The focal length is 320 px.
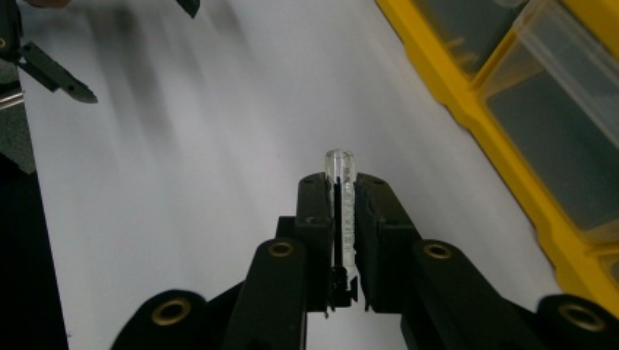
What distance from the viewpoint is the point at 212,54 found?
27.0 cm

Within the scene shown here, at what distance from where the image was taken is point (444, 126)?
0.24 metres

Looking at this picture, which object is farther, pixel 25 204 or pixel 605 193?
pixel 25 204

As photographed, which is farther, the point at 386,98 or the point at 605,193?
the point at 386,98

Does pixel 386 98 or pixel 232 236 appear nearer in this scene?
pixel 232 236

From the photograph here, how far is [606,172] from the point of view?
0.16 m

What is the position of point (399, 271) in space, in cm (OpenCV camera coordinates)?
(2.1, 2.3, 7.5)

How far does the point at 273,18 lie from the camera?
0.28 metres

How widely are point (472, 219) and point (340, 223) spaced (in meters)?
0.16

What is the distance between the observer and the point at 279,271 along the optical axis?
63 mm

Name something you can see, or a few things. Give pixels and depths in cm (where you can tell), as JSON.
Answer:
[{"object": "clear tube", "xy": [340, 197]}, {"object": "yellow drawer organizer", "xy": [511, 131], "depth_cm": 20.3}]

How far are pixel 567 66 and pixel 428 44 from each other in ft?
0.35

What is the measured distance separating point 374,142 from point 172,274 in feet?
0.56

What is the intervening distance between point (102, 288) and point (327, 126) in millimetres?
195

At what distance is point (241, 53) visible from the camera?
0.27 metres

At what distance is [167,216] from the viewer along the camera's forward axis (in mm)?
228

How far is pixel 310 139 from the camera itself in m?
0.24

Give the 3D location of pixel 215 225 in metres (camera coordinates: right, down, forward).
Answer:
(-0.066, 0.035, 0.224)
